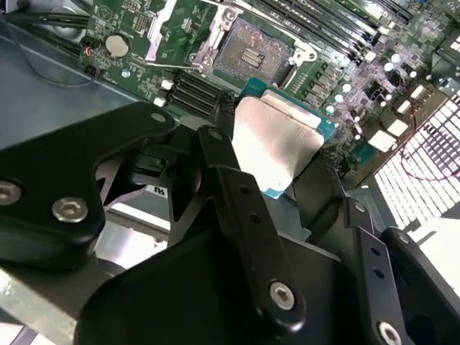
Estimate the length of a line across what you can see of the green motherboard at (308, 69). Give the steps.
Real span ≈ 32.5 cm
Endpoints: (86, 69), (430, 69)
Span in the image = 430 − 86 = 344 px
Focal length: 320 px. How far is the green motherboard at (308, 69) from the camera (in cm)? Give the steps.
Distance = focal length × real span / span in the image = 320 × 32.5 / 344 = 30.2 cm
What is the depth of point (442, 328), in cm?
8.4
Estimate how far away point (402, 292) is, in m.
0.10
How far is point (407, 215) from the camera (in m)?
0.27
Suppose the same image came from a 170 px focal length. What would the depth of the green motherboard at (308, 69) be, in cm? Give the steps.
Distance = focal length × real span / span in the image = 170 × 32.5 / 344 = 16.1 cm
